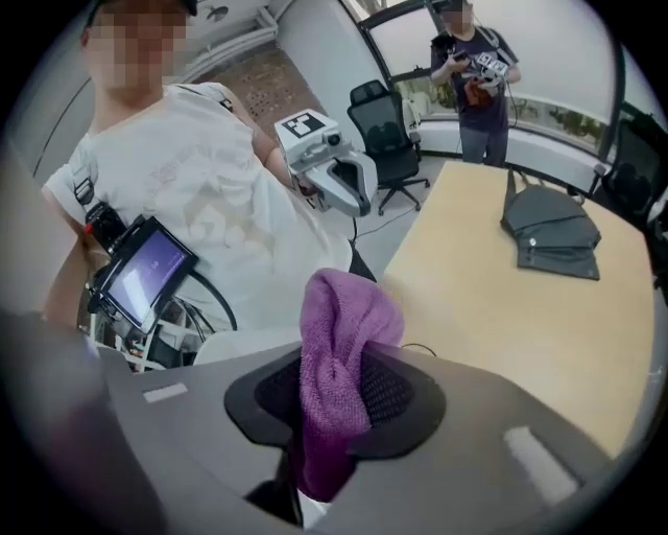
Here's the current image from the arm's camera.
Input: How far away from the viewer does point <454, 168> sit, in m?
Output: 0.526 metres
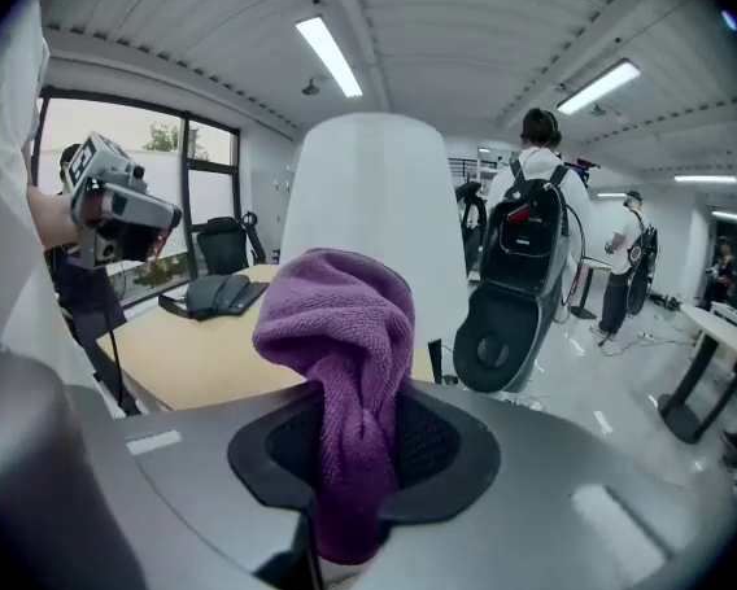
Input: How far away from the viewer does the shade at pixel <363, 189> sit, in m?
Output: 0.120 metres
